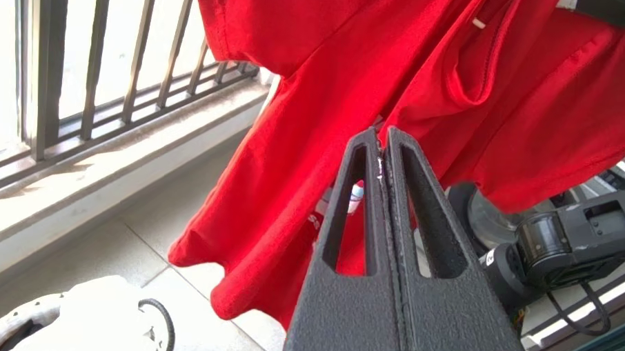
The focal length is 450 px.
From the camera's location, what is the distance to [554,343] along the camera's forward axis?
162.5 centimetres

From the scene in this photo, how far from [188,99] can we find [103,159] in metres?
0.333

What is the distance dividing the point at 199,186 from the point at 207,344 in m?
0.564

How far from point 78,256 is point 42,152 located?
36.2 cm

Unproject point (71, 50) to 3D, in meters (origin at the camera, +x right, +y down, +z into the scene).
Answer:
(-0.533, -0.278, 1.020)

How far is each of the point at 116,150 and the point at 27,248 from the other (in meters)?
0.330

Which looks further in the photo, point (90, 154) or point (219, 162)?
point (219, 162)

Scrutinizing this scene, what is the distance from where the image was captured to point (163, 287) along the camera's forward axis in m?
1.370

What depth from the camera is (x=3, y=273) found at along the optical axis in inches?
46.93

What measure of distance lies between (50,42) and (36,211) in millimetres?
416

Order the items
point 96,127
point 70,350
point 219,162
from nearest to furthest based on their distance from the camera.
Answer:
point 70,350 → point 96,127 → point 219,162

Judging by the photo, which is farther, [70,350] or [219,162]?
[219,162]

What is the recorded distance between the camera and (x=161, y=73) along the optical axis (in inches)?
50.75

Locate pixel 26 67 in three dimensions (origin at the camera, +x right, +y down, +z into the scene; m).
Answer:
(-0.602, -0.228, 0.977)

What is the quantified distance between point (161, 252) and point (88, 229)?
0.219m

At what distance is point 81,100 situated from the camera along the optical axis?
44.11 inches

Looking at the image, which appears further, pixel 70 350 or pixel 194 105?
pixel 194 105

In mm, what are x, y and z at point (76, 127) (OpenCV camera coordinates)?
(-602, -123, 1186)

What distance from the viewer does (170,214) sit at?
1536 millimetres

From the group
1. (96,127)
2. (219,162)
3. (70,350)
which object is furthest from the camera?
(219,162)

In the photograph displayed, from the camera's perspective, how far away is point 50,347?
890mm

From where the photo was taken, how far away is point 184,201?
1.586 meters

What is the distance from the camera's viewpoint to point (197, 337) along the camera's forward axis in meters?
1.310
